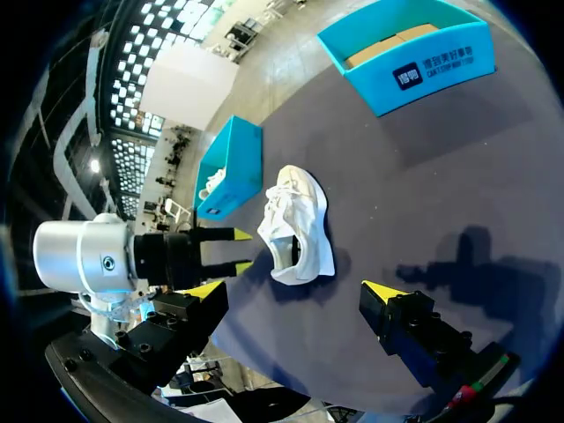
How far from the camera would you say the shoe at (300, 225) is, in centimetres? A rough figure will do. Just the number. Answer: 35
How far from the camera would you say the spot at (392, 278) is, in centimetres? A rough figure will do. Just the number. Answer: 28
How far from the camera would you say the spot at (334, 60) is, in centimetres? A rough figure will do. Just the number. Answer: 27
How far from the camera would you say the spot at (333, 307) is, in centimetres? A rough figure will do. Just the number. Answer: 35
